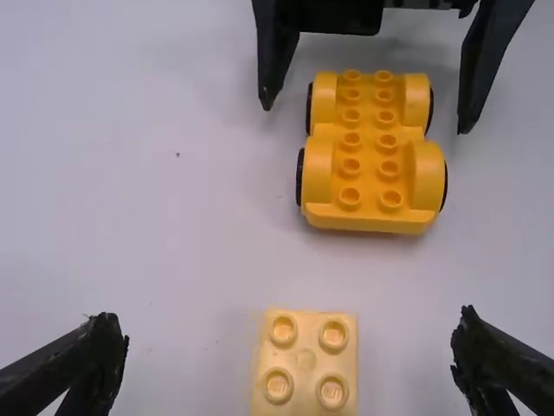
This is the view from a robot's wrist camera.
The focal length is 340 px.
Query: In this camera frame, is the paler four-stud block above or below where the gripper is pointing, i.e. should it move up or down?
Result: Down.
